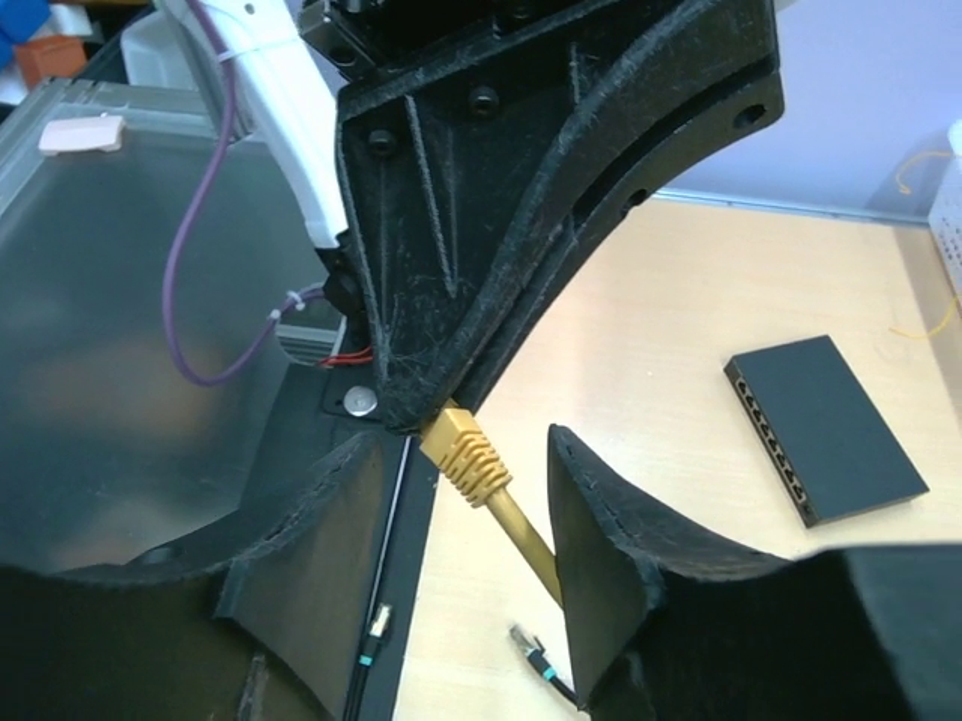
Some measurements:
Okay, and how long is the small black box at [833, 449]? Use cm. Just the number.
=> 15.6
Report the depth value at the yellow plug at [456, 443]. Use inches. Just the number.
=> 5.7
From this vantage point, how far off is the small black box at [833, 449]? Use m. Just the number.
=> 0.493
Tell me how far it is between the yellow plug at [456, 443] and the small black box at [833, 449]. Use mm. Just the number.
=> 462
